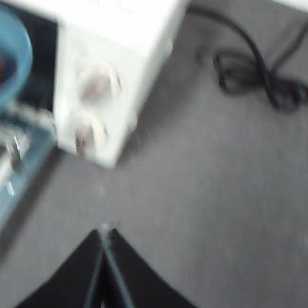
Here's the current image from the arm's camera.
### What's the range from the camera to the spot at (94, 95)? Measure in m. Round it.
0.33 m

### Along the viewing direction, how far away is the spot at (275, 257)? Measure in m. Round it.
0.47 m

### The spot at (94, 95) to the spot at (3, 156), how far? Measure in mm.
176 mm

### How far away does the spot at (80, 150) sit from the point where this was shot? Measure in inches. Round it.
16 in

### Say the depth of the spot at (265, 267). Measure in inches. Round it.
18 in

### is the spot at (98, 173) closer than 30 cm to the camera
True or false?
false

